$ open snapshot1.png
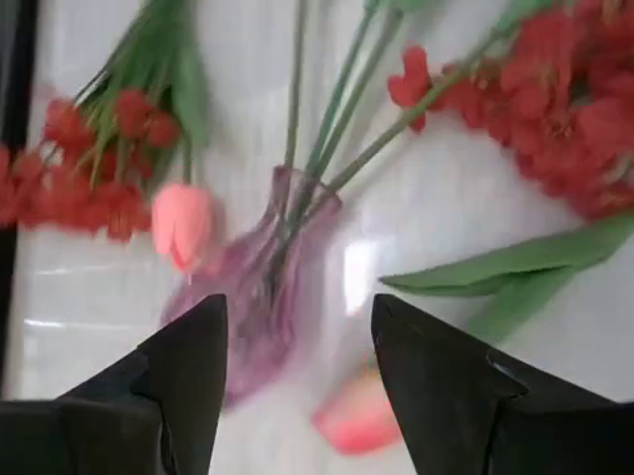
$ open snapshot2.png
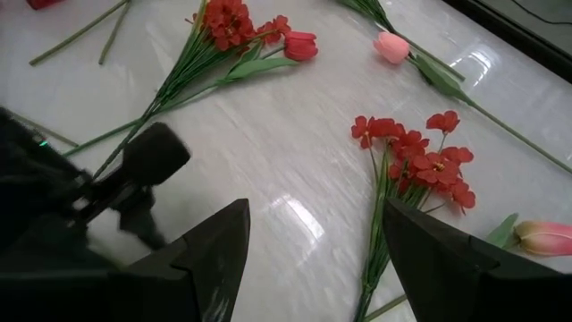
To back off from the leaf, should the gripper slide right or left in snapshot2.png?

Left.

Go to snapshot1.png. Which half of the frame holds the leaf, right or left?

Right.

